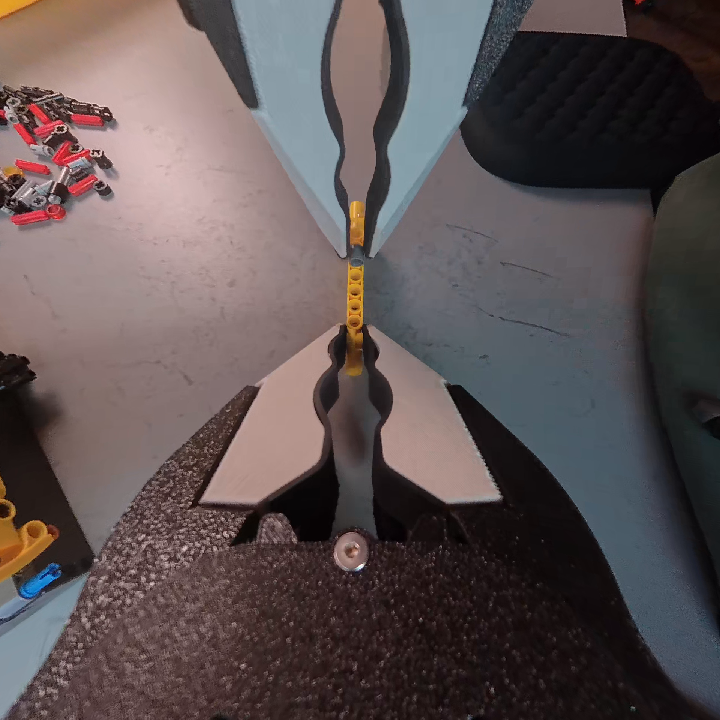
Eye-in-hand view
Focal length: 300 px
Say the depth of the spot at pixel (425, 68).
8.2 cm.
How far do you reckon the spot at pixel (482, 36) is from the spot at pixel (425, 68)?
1.5 cm.
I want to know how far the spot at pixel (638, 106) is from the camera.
20.5 cm.
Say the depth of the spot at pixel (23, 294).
15.4 cm.
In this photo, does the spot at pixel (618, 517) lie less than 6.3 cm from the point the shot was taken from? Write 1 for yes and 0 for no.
0
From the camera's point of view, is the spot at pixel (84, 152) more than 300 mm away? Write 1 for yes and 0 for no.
0
